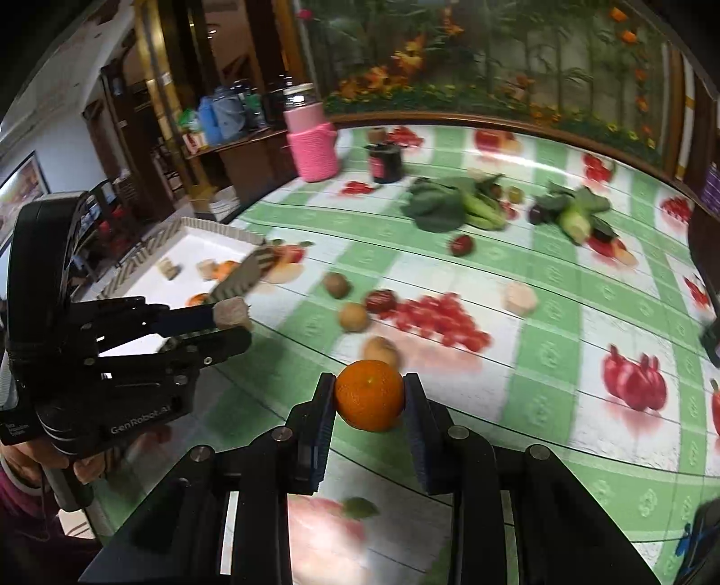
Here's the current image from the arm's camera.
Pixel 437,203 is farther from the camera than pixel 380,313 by 6 centimeters.
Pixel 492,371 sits 18 centimeters from the camera.
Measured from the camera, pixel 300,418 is 9 centimeters away.
